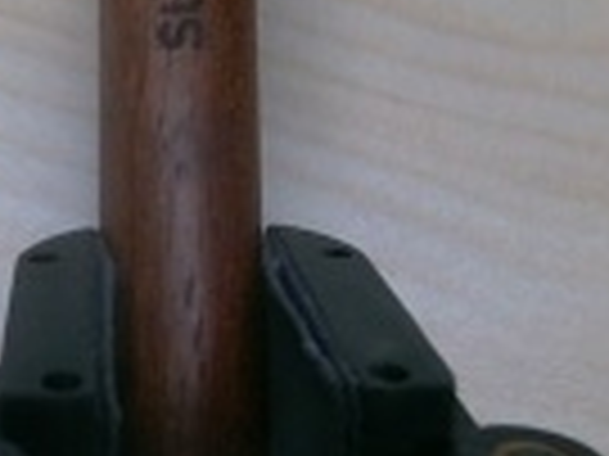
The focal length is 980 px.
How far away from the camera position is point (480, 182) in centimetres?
12.9

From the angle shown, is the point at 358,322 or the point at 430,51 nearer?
the point at 358,322

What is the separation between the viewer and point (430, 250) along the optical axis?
126 millimetres

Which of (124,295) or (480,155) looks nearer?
(124,295)

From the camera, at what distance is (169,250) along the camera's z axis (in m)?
0.088

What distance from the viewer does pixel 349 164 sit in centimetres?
12.7

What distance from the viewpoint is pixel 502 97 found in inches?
5.20

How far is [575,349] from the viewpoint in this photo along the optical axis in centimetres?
12.6

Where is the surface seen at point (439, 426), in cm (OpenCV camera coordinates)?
(1.0, 1.5, 7.5)

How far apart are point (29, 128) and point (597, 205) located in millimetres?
71

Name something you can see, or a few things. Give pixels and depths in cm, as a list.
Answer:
- handle (178, 51): 8.9 cm

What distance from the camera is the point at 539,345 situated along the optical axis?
12.5cm

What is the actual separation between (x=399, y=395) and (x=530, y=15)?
0.076m

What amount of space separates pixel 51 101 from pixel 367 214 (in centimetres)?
4.2

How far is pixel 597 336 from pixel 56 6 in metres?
0.078

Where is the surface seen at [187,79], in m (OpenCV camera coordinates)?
(-0.011, -0.014, 0.089)

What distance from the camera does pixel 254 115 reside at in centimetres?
9.3
